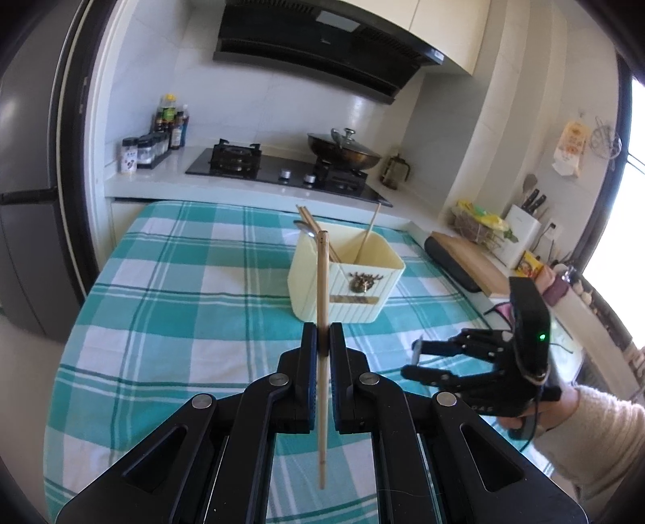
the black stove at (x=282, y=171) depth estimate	77.9 cm
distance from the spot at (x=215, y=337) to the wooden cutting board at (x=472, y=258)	73.1 cm
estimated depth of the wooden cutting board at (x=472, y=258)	67.9 cm
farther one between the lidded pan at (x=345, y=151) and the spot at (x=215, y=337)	the lidded pan at (x=345, y=151)
